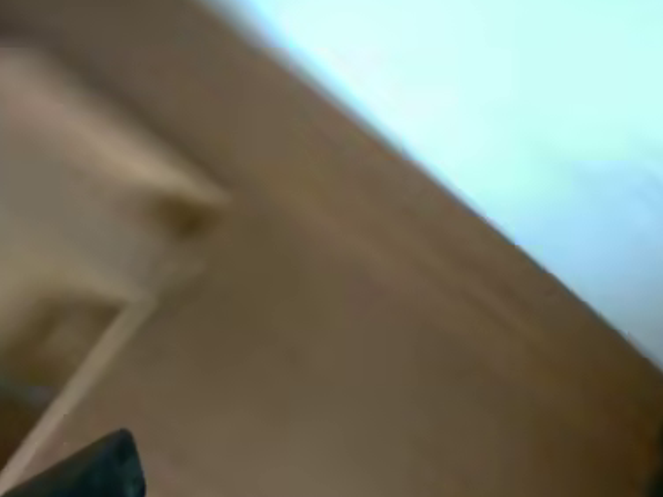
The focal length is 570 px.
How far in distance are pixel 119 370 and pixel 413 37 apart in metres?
0.38

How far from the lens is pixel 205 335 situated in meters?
0.49

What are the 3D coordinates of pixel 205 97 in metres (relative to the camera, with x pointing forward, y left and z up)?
(0.572, 0.120, 0.146)

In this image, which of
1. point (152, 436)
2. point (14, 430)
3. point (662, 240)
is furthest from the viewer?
point (662, 240)

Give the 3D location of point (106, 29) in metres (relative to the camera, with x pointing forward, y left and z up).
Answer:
(0.554, 0.205, 0.203)

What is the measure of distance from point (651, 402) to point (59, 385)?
2.159ft

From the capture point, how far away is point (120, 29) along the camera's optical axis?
1.838 feet

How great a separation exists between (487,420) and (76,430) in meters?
0.37

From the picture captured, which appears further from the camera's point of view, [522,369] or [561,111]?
[522,369]

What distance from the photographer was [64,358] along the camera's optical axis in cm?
44.1

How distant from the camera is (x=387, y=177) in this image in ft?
2.08

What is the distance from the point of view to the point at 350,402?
521 millimetres

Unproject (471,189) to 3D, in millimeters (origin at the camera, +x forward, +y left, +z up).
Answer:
(643, -162, 68)

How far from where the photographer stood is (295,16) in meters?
0.57

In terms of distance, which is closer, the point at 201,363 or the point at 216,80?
the point at 201,363

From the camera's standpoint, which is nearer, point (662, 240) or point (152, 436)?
point (152, 436)

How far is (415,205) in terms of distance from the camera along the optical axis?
0.63m

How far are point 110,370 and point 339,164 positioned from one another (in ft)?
0.98

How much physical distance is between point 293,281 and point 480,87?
0.25 m

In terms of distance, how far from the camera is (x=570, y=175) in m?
0.56

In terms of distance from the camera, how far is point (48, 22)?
53.3 centimetres

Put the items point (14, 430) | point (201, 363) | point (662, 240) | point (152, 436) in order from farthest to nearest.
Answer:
1. point (662, 240)
2. point (201, 363)
3. point (152, 436)
4. point (14, 430)

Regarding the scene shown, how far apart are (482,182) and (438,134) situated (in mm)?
77
